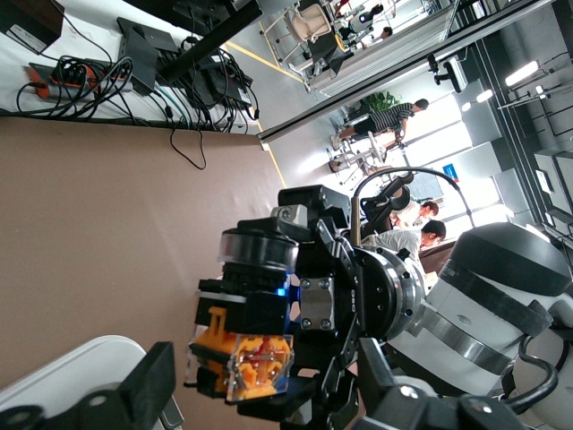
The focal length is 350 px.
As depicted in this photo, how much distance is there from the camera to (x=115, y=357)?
41.3 cm

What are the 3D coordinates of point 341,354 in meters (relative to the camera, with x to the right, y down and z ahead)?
(0.034, 0.088, 0.226)

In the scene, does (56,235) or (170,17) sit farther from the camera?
(170,17)

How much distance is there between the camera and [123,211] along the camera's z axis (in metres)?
0.69

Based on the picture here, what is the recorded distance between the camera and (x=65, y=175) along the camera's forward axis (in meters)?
0.60

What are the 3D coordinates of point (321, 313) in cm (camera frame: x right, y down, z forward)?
(2.1, 6.3, 23.0)

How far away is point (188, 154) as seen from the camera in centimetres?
95.6

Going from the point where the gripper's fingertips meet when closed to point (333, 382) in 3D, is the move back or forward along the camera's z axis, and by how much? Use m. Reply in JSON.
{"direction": "forward", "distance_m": 0.055}

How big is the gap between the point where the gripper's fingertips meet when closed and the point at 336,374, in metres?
0.08

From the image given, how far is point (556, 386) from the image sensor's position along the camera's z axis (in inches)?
12.92

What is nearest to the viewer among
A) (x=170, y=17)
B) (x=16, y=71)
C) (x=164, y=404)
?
(x=164, y=404)

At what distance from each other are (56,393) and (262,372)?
1.024 ft

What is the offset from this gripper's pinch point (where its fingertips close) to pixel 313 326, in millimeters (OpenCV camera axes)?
(26, 10, 67)

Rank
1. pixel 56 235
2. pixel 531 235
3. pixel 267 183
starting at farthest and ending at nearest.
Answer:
1. pixel 267 183
2. pixel 56 235
3. pixel 531 235

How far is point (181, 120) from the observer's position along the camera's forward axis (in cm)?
97.5

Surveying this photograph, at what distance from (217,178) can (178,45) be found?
0.46m

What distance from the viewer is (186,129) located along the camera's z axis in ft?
3.31

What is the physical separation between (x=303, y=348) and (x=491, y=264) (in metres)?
0.19

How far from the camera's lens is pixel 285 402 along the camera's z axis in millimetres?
169

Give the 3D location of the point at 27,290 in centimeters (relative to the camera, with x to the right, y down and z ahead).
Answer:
(-37.3, 10.2, 48.8)

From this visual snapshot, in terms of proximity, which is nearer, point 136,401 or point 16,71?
point 136,401

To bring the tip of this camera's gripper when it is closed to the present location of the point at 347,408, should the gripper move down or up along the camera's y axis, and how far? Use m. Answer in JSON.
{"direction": "down", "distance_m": 0.063}

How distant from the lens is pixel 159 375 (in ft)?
0.44

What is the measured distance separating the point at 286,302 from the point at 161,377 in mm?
62

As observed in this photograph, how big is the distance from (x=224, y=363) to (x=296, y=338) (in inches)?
4.13

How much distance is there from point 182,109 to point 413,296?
899 millimetres

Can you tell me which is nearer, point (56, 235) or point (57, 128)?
point (56, 235)
